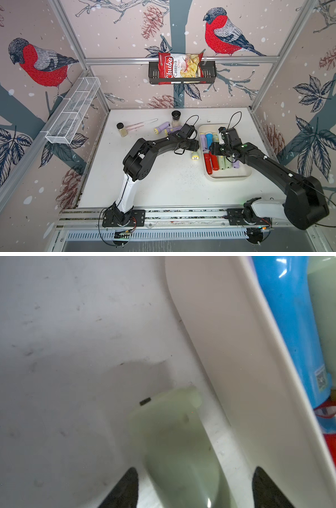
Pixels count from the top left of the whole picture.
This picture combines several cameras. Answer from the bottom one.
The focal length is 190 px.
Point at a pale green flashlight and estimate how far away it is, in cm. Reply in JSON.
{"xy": [182, 465], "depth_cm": 8.8}
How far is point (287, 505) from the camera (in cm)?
6.9
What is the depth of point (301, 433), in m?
0.066
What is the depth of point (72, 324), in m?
0.105
